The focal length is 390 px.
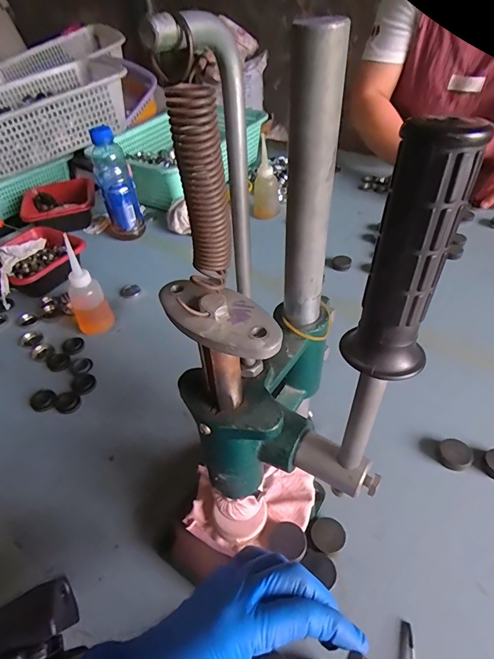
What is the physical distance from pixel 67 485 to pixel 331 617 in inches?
13.53

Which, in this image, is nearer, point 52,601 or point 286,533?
point 52,601

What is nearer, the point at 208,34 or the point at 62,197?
the point at 208,34

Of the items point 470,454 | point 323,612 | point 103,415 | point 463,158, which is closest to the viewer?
point 463,158

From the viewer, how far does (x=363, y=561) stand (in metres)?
0.36

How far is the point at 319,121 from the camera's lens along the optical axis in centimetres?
21.0

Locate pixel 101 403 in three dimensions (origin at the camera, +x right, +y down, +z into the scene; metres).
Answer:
(-0.204, 0.105, 0.530)

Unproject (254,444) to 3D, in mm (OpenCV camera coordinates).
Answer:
(5, 78, 258)

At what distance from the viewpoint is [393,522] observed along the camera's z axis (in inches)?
15.11

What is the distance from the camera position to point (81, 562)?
0.37 m

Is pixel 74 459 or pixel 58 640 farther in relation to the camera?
pixel 74 459

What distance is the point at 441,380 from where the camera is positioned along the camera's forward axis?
51.7 centimetres

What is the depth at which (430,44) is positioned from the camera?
0.86m

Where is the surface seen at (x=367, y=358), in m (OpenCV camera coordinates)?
(0.056, 0.014, 0.183)

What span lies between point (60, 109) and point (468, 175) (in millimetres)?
929

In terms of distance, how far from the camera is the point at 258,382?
25.4 centimetres

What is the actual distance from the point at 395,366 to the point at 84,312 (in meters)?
0.53

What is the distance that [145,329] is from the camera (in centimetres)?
63.3

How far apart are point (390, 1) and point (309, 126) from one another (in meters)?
0.92

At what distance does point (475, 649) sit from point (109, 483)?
37.6cm

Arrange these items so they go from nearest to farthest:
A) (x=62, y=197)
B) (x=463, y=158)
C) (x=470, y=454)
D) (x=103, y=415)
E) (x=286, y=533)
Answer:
(x=463, y=158) < (x=286, y=533) < (x=470, y=454) < (x=103, y=415) < (x=62, y=197)

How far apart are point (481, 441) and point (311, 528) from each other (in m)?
0.23

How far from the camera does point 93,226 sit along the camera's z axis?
88.2cm
